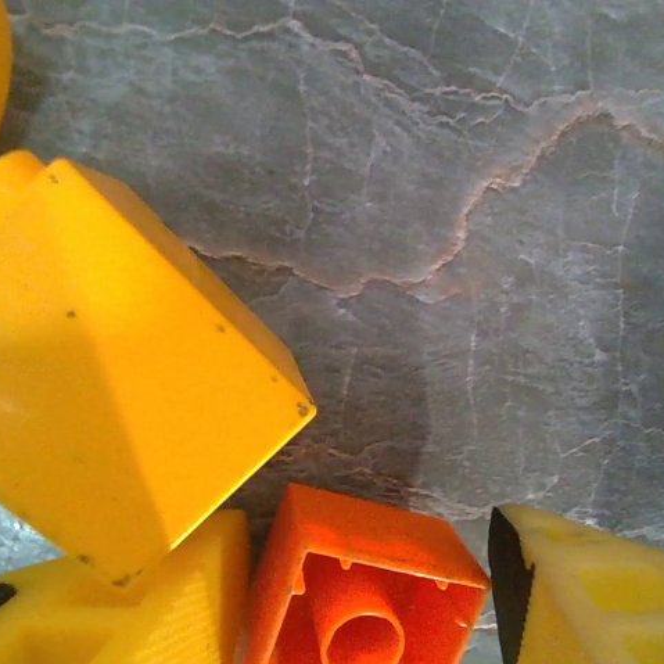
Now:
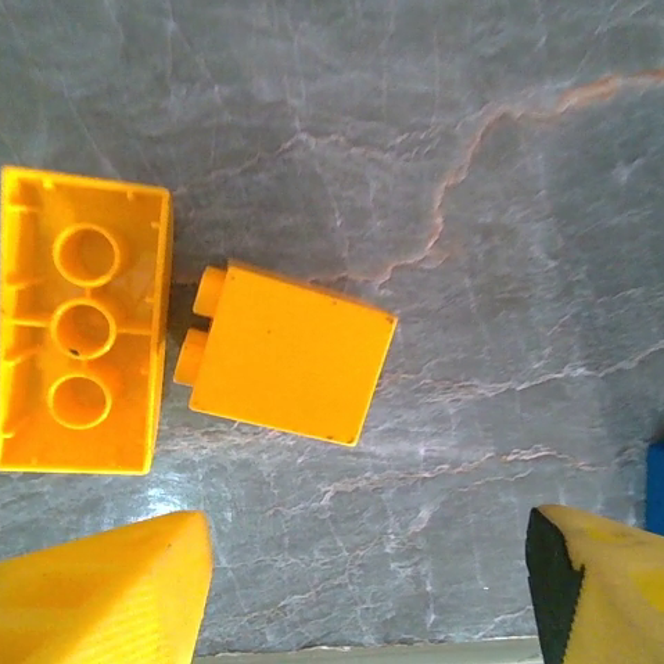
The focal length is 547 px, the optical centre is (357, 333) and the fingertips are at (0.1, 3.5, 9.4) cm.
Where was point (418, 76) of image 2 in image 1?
[500, 6]
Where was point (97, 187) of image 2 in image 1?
out of view
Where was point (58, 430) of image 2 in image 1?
out of view
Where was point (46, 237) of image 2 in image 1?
out of view
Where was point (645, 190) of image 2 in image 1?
out of view
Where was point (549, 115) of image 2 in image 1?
out of view
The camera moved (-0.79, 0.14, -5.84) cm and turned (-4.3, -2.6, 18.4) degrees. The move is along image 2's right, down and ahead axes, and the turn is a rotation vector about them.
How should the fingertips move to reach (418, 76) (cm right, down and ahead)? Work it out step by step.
Same point in image 1: (500, 6)
Lens distortion: small
Without the rotation = (500, 6) rotated by (4.3, 2.6, -18.4) degrees = (410, -90)
Shift in y = -90 - 76 = -166 px
Pixels from centre = -90 - 333 = -423 px
Depth = (focal length * move down - pixels from centre * move ahead) / shift = (547 * 0.14 - (-423) * (-5.84)) / (-166) = (76.58 - 2470.32) / (-166) = -2393.74 / (-166) = 14.4 cm
Right of the camera = (x - centre x) * depth / focal length = (418 - 357) * 14.4 / 547 = 1.6 cm
Down from the camera = (y - centre y) * depth / focal length = (76 - 333) * 14.4 / 547 = -6.8 cm
From the fingertips = (right, down, depth) - fingertips = (1.6, -6.8, 14.4) - (0.1, 3.5, 9.4) = (1.5, -10.3, 5.0) cm
Would closing now pinch that exact spot? no
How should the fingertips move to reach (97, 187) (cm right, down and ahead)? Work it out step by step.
Same point in image 1: out of view, so can't triangulate
Estimated depth ≈ 11.1 cm
Right of the camera = (x - centre x) * depth / focal length = (97 - 357) * 11.1 / 547 = -5.3 cm
Down from the camera = (y - centre y) * depth / focal length = (187 - 333) * 11.1 / 547 = -3.0 cm
From the fingertips = (right, down, depth) - fingertips = (-5.3, -3.0, 11.1) - (0.1, 3.5, 9.4) = (-5.4, -6.5, 1.7) cm
Would closing now pinch that exact spot? no
